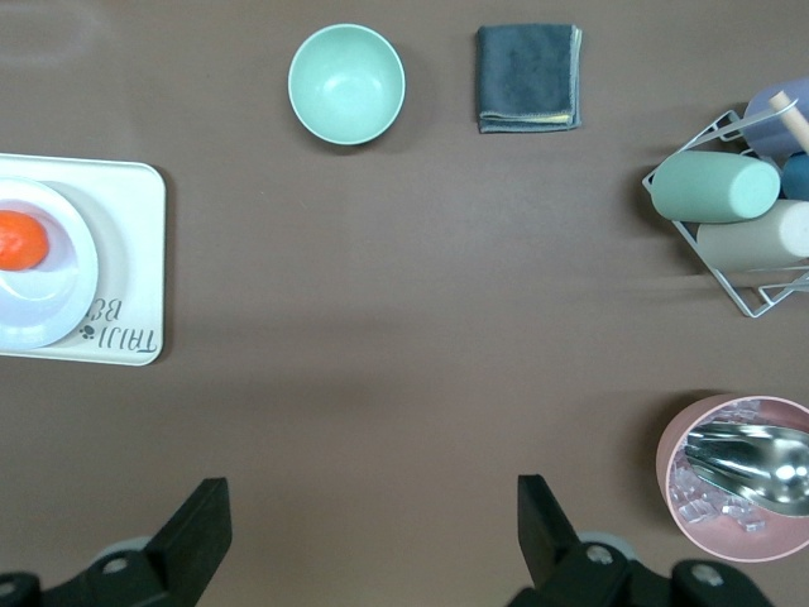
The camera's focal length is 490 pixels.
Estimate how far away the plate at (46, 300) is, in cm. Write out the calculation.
True size: about 20.7 cm
Edge pixels: (49, 187), (49, 344)
Size in pixels = 344 - 187 = 157 px
Depth = focal length * true size / size in pixels = 490 * 20.7 / 157 = 64.6 cm
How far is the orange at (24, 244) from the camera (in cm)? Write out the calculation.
True size: about 6.8 cm
Edge pixels: (24, 214), (24, 268)
Size in pixels = 268 - 214 = 54 px
Depth = focal length * true size / size in pixels = 490 * 6.8 / 54 = 61.7 cm
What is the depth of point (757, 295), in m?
0.62
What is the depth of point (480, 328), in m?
0.64
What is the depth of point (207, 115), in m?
0.62
